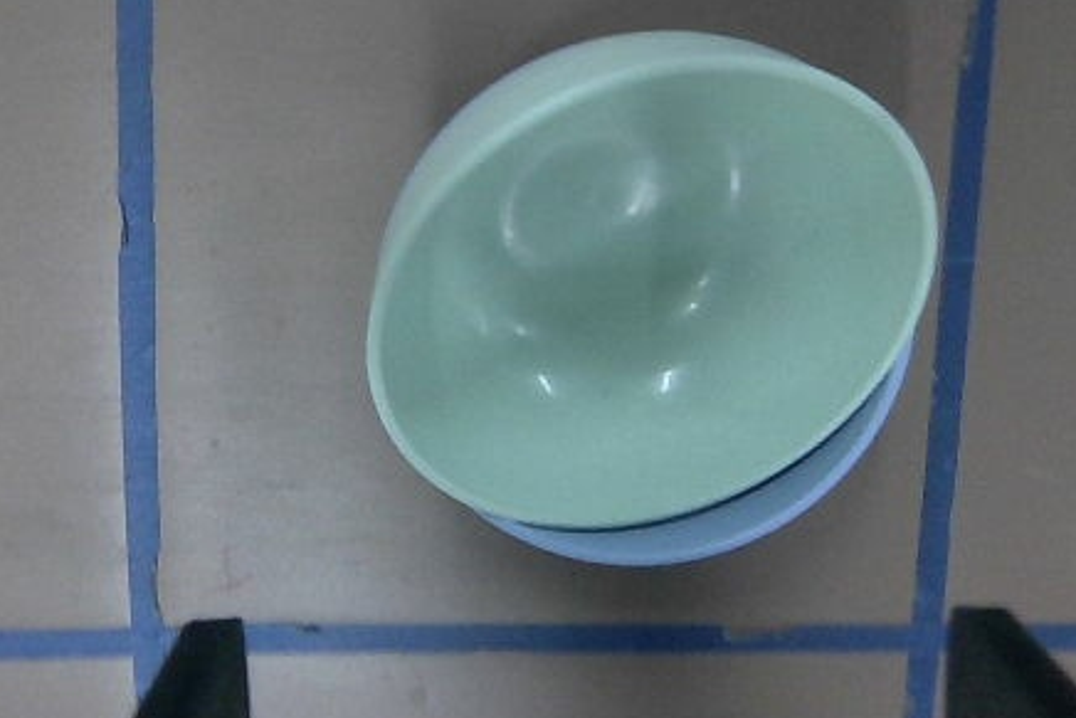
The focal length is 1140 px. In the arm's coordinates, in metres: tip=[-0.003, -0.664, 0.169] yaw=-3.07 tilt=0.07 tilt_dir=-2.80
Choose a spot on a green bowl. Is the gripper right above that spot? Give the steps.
Green bowl: pixel (660, 252)
Where the gripper would land: (511, 381)
Error right in the image ≈ 0.044 m
Error up in the image ≈ 0.034 m
Image right, in the arm's axes = (cos(yaw), sin(yaw)) = (cos(-3.07), sin(-3.07)) = (-0.997, -0.072)
Image up, in the arm's axes = (-sin(yaw), cos(yaw)) = (0.072, -0.997)
Move = error right × image right + error up × image up = 0.044 × (-0.997, -0.072) + 0.034 × (0.072, -0.997) = (-0.041, -0.037) m
Target = tip + move = (-0.003, -0.664) + (-0.041, -0.037) = (-0.044, -0.701) m
Length of the move = √((-0.041)² + (-0.037)²) = 0.055 m
Lined up (within 0.02 m)? 0.055 ≥ 0.02, so no
